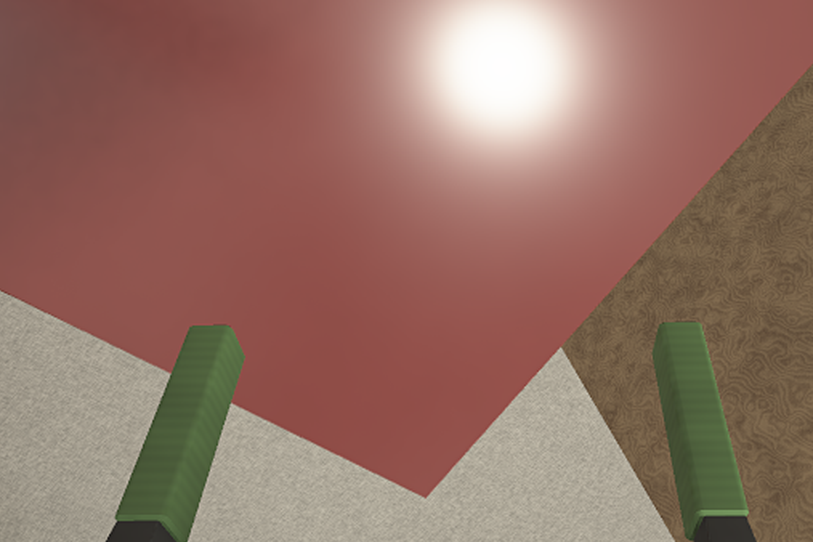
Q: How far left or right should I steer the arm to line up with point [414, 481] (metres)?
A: 0.048 m left.
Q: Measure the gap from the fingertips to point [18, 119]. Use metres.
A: 0.287 m.
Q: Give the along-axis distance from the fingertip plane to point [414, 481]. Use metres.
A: 0.130 m.
